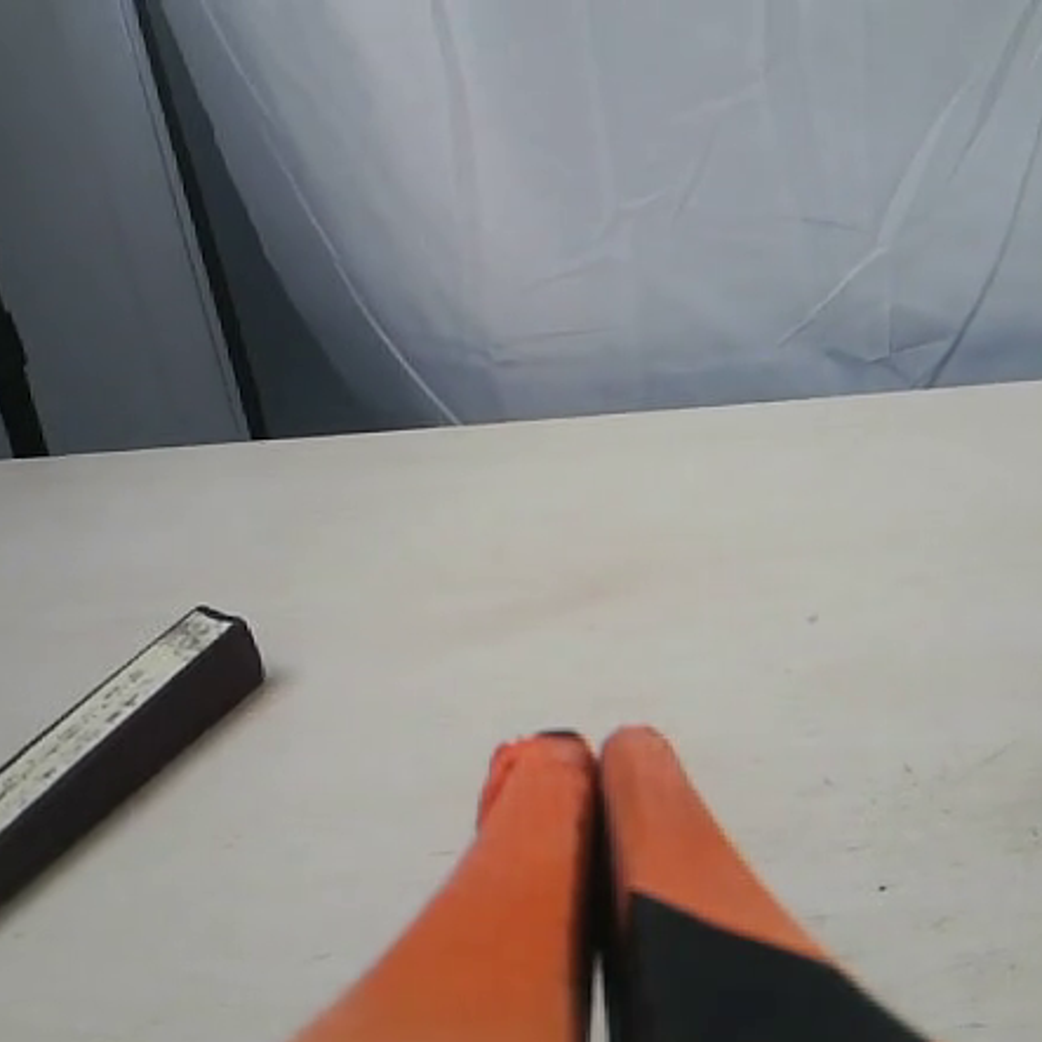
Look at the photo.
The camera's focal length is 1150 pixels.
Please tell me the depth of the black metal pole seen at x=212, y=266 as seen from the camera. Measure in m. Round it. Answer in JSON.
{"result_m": 1.01}
